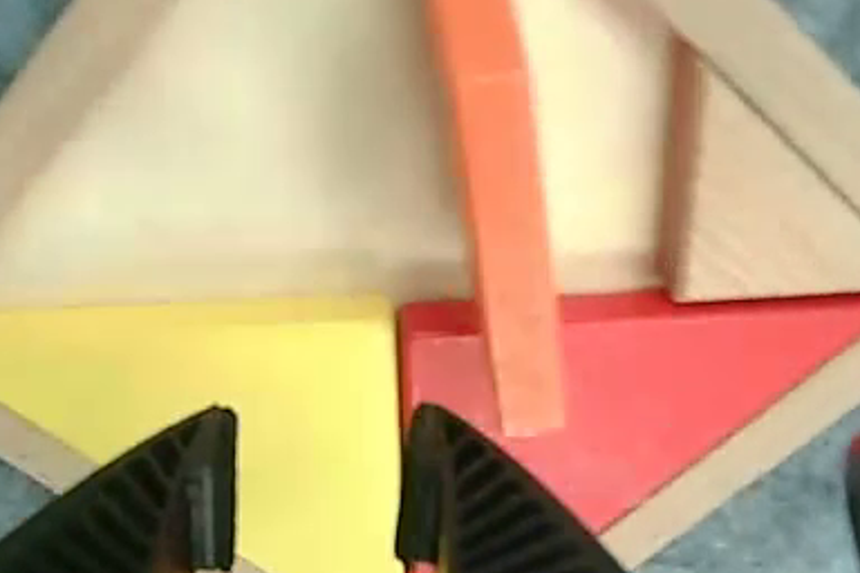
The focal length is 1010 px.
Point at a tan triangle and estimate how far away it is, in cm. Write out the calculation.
Location: (758, 227)
Endpoints: (674, 297), (807, 164)
Size in pixels = √((807 − 674)² + (297 − 164)²) = 188 px
Real size ≈ 2.4 cm
Depth = focal length × real size ÷ size in pixels = 1010 × 2.4 ÷ 188 = 12.9 cm
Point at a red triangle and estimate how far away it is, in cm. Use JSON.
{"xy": [668, 377], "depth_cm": 14.5}
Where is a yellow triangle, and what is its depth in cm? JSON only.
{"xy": [305, 370], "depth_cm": 14.6}
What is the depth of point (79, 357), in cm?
14.5
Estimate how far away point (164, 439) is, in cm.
11.5
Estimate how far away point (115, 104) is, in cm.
13.3
